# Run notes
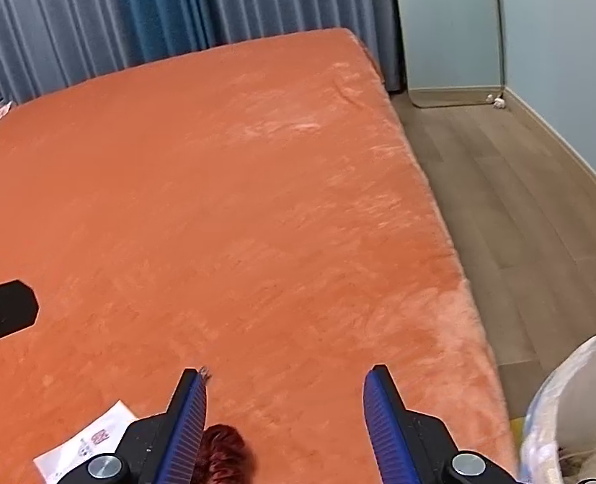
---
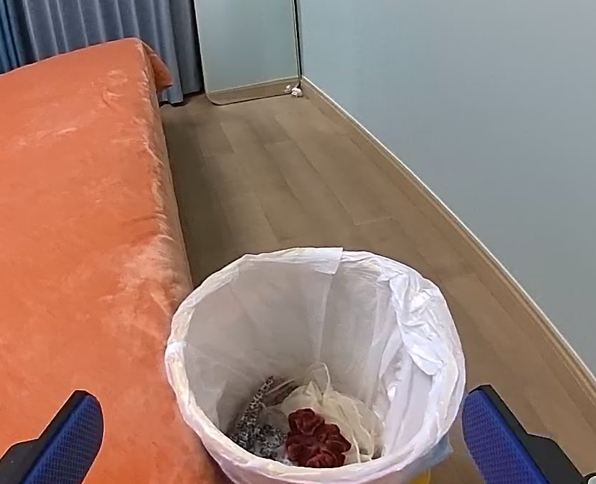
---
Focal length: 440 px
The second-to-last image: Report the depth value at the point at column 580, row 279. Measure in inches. 40.4 in
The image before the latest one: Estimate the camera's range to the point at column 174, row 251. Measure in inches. 22.2 in
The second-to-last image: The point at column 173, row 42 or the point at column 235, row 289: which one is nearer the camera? the point at column 235, row 289
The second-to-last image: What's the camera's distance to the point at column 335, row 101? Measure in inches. 33.9 in
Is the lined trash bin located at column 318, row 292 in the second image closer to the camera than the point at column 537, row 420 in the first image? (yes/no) no
